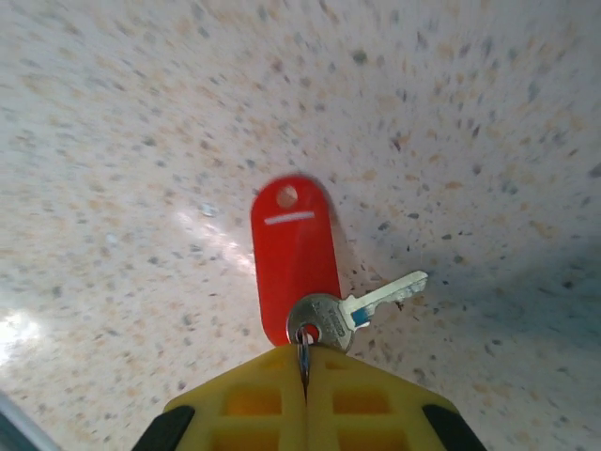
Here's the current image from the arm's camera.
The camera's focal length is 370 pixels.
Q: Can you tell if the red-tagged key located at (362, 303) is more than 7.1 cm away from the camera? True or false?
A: true
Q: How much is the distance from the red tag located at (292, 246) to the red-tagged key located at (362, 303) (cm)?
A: 2.5 cm
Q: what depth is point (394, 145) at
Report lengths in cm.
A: 9.6 cm
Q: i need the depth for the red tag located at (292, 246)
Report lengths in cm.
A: 10.1 cm
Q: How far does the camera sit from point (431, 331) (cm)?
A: 9.9 cm
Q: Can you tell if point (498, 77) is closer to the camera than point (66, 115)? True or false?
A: true
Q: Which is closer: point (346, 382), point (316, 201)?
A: point (346, 382)
